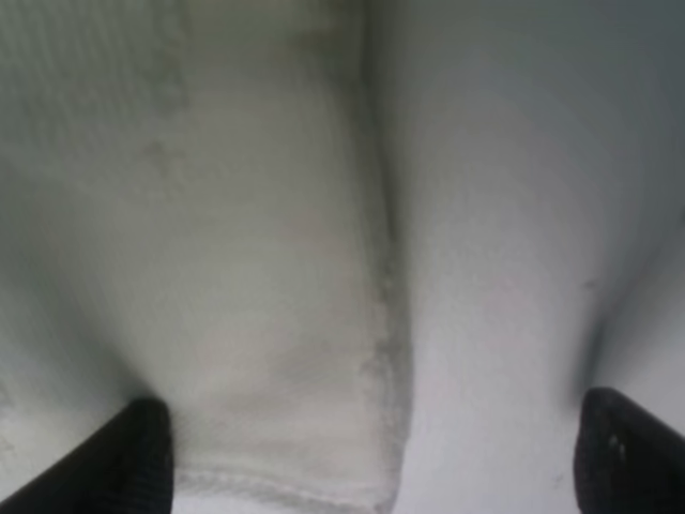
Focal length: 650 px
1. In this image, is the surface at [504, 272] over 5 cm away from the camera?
yes
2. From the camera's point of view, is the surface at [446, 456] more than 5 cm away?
yes
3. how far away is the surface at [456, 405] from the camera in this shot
Along the camera's viewing axis, the surface at [456, 405] is 12.0 cm out.
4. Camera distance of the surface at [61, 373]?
The surface at [61, 373] appears at a camera distance of 11.2 cm.
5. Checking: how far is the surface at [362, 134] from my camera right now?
In camera coordinates, the surface at [362, 134] has a depth of 9.0 cm.
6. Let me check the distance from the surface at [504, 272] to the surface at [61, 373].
The distance from the surface at [504, 272] to the surface at [61, 373] is 7.6 cm.
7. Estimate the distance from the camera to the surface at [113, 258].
The surface at [113, 258] is at a depth of 10.0 cm.
